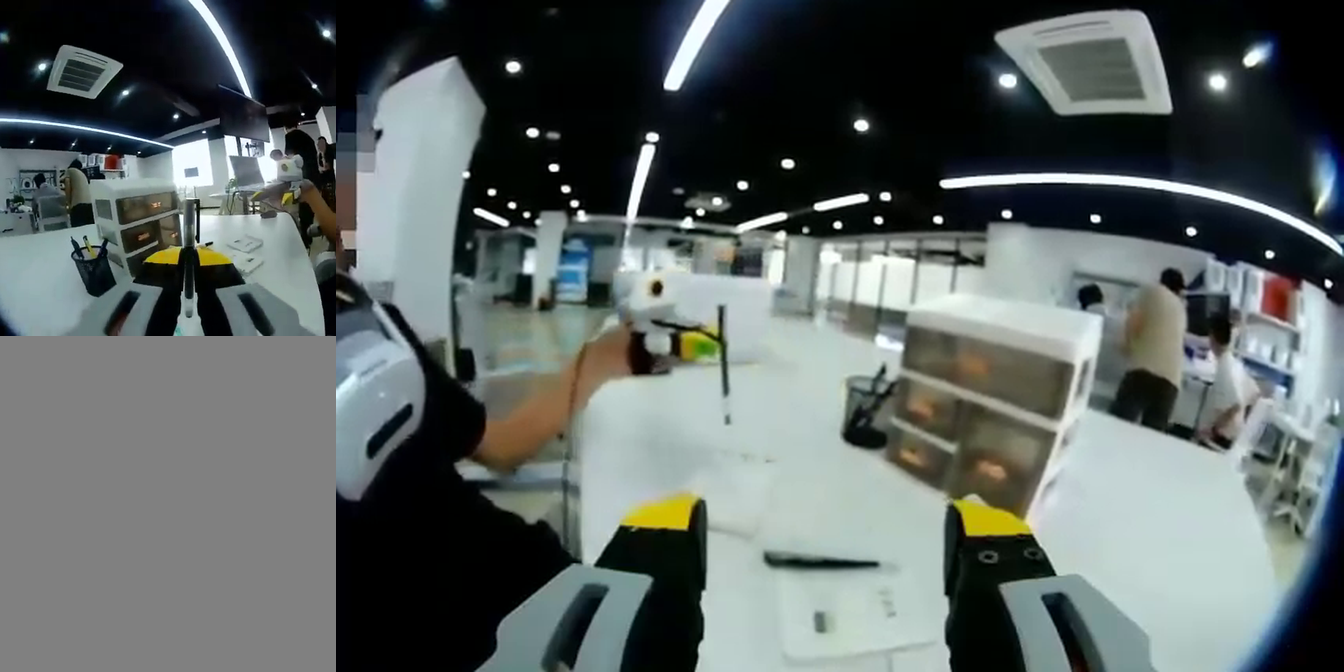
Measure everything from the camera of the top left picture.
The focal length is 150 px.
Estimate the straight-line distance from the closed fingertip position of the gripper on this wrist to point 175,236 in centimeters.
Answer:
33.7

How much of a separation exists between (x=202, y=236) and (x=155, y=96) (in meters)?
3.07

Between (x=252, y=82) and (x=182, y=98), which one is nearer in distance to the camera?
(x=252, y=82)

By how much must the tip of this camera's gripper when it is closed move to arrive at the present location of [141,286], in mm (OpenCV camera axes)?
(-30, -2, -65)

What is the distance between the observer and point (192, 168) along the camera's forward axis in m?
5.21

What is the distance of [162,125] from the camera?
4474 millimetres

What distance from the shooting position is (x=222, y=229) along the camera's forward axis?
0.58 m

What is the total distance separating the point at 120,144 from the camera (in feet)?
17.76

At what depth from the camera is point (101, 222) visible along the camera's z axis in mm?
354

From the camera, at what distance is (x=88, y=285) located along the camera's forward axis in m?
0.20

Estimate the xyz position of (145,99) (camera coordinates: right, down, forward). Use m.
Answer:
(-0.542, -1.512, 3.029)

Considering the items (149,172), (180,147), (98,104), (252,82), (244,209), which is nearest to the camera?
(244,209)

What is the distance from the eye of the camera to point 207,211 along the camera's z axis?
14.457ft

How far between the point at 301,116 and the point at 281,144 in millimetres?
1219

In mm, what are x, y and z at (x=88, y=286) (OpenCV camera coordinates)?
(-178, 234, 199)

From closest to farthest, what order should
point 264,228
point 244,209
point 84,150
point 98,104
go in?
point 264,228 < point 244,209 < point 98,104 < point 84,150

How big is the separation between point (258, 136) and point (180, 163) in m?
4.59

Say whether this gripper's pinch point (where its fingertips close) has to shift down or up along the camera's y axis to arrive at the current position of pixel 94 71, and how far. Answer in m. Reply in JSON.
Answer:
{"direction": "up", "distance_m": 1.296}

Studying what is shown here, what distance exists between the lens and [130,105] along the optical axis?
10.376 feet

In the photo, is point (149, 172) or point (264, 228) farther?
point (149, 172)

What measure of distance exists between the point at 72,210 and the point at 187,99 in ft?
10.29

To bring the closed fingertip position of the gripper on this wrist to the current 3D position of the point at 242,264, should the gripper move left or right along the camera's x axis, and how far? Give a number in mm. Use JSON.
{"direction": "right", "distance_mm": 153}

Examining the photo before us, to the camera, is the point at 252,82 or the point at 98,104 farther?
the point at 98,104

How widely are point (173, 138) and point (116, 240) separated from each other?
522.0 centimetres

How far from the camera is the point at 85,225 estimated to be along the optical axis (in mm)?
842

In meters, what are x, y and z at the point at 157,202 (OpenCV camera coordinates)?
(-0.028, 0.088, 0.382)

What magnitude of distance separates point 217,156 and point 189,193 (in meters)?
1.66
